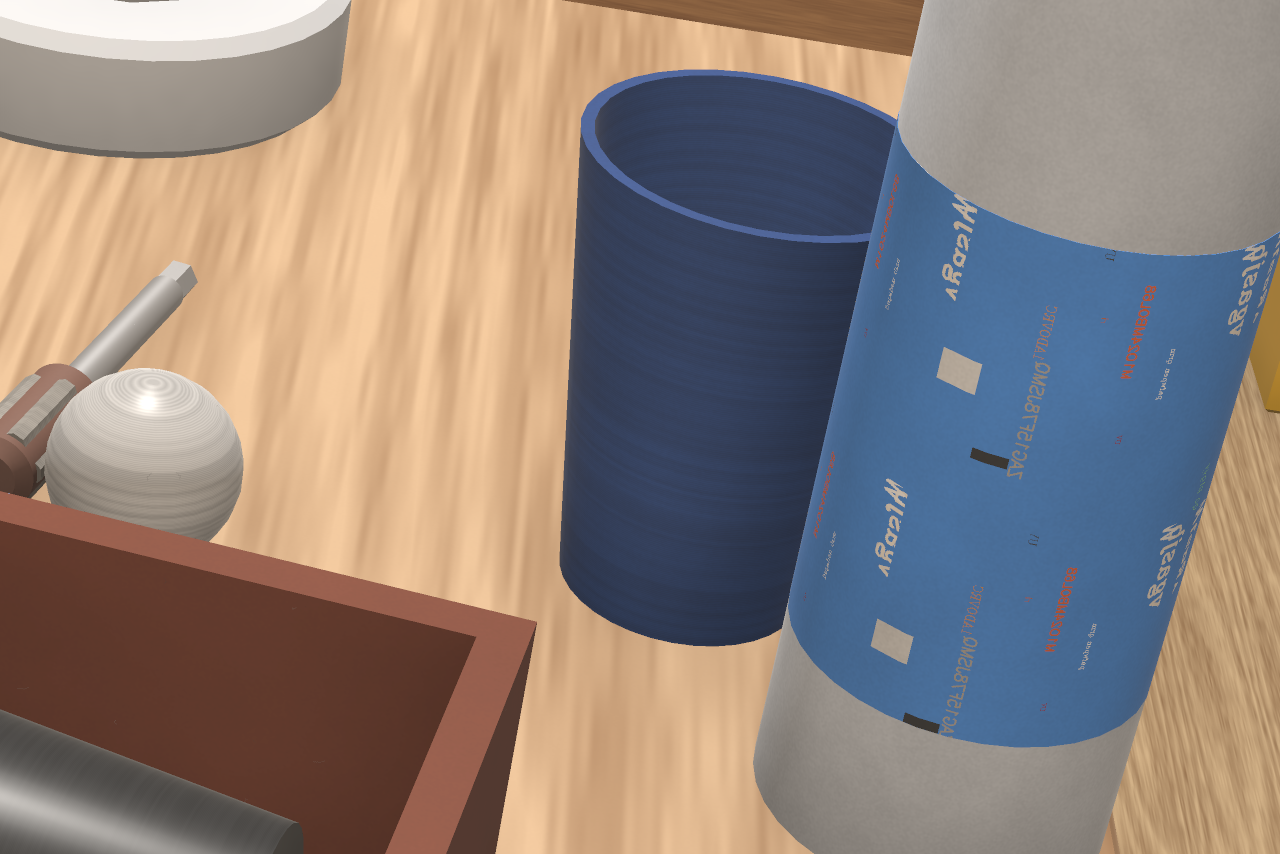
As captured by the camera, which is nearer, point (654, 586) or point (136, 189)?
point (654, 586)

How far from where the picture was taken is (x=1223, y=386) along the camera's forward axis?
1.985ft

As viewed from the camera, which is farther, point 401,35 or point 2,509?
point 401,35

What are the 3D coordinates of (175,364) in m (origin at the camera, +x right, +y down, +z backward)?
(-0.113, -0.015, -0.782)

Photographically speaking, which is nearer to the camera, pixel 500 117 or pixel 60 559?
pixel 60 559

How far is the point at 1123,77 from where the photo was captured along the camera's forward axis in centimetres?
55.9

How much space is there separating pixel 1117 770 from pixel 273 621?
18.4 cm

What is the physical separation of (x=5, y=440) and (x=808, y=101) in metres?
0.19

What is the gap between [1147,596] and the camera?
0.62 metres

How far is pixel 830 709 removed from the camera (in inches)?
25.31

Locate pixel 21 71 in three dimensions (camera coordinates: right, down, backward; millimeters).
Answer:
(-164, -94, -854)

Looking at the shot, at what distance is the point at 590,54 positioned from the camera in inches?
38.66

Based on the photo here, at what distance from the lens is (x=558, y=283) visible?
0.85 metres

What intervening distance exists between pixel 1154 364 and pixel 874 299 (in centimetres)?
5.6

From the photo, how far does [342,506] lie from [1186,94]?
255 millimetres

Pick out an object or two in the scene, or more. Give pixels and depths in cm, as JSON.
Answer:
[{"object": "cup", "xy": [708, 341], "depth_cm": 66.7}]

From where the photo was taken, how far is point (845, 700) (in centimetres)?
63.9

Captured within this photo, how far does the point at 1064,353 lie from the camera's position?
0.59 metres
